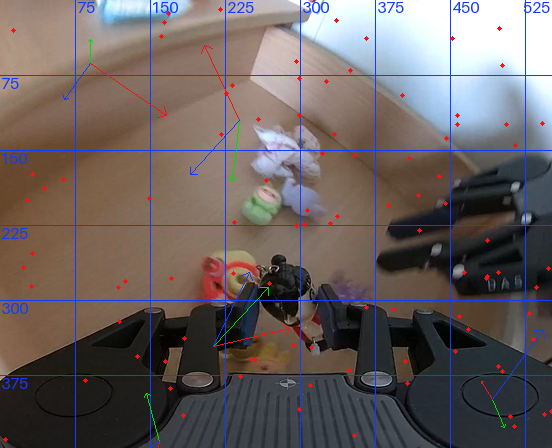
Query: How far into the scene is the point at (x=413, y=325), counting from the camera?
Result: around 3.5 inches
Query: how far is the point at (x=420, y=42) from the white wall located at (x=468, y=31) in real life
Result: around 2.5 inches
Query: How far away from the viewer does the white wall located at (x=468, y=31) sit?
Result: around 8.7 inches
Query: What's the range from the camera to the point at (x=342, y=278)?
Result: around 10.4 inches
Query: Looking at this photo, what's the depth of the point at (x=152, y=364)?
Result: around 2.9 inches
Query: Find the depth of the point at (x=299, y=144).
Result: around 12.6 inches
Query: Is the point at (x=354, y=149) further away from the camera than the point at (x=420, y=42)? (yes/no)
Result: yes
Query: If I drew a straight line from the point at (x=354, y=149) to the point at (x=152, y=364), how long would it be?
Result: around 13.7 inches
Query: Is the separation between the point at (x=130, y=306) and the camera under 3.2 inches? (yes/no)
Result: no
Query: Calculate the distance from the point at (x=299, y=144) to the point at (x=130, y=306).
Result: around 9.1 inches
